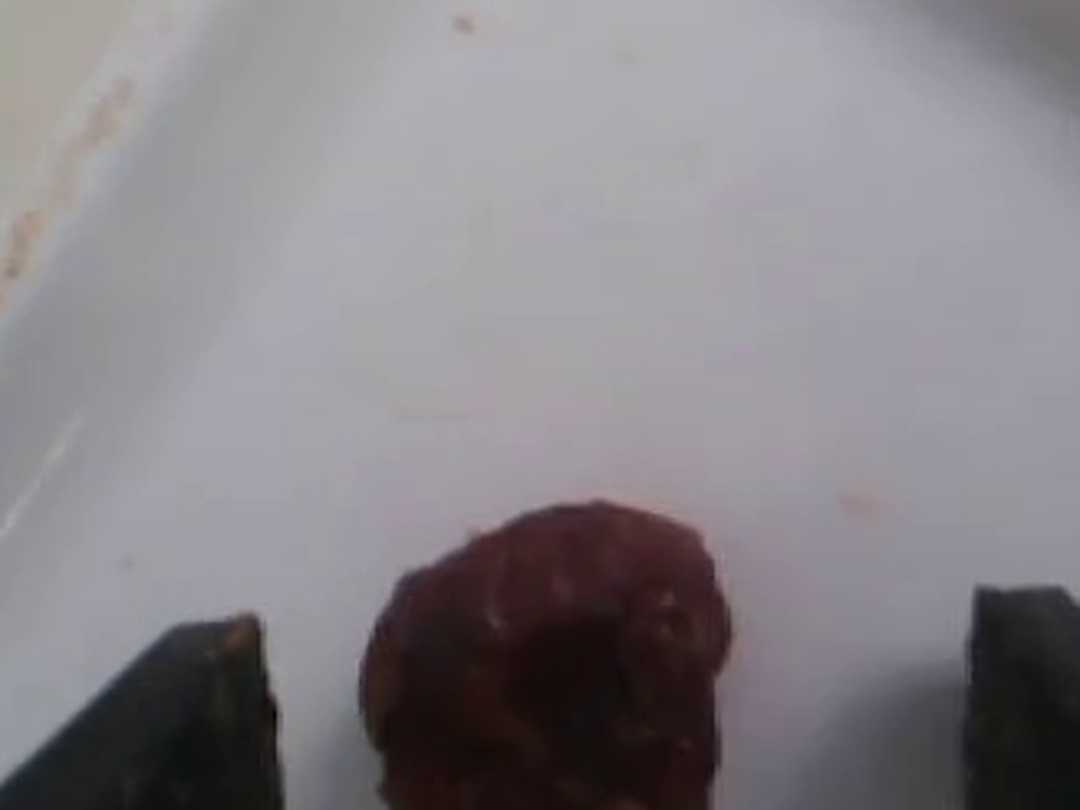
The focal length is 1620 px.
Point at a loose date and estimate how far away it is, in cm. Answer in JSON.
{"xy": [544, 709], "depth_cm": 11.6}
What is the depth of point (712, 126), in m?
0.132
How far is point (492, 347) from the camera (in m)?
0.136
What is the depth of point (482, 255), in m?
0.136
